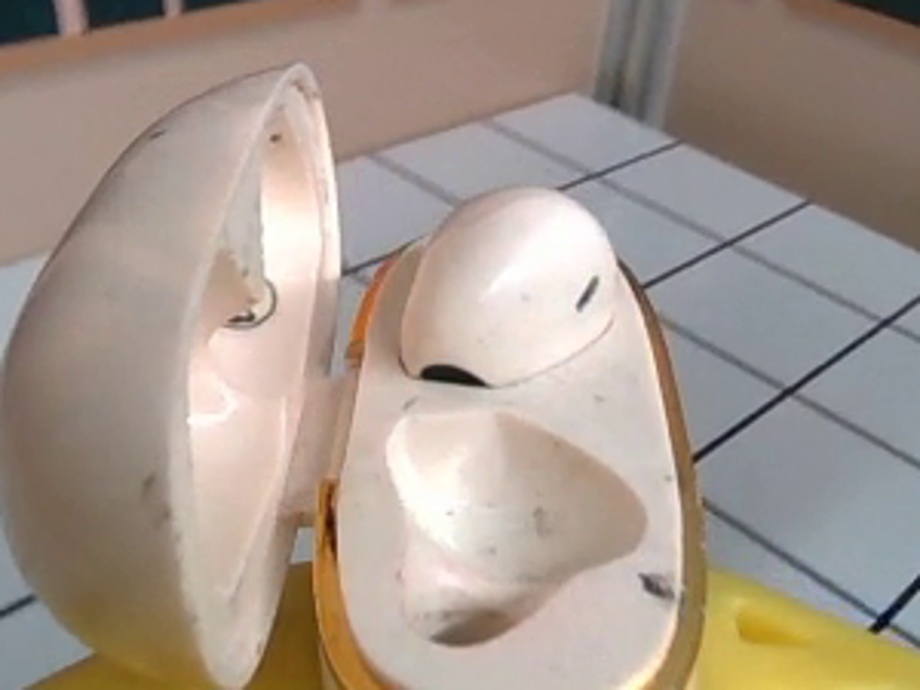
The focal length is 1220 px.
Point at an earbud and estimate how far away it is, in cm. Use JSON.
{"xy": [516, 277], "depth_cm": 8.4}
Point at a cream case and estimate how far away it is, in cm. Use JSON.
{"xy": [489, 470], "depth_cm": 7.7}
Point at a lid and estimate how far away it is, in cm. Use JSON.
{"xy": [161, 384], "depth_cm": 6.0}
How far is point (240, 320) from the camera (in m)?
0.087
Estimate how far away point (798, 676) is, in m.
0.072
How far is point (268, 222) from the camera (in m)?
0.095
